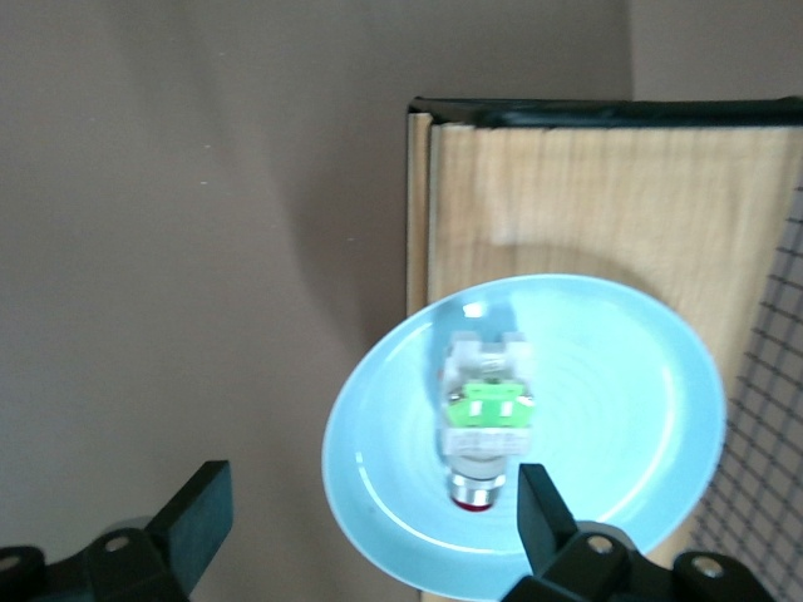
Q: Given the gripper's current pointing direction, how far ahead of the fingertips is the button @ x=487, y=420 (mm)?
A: 37 millimetres
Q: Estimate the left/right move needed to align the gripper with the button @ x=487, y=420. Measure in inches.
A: right by 1.7 inches
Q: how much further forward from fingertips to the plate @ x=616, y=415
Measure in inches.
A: 2.9 inches
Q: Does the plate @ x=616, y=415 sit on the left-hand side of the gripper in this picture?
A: no
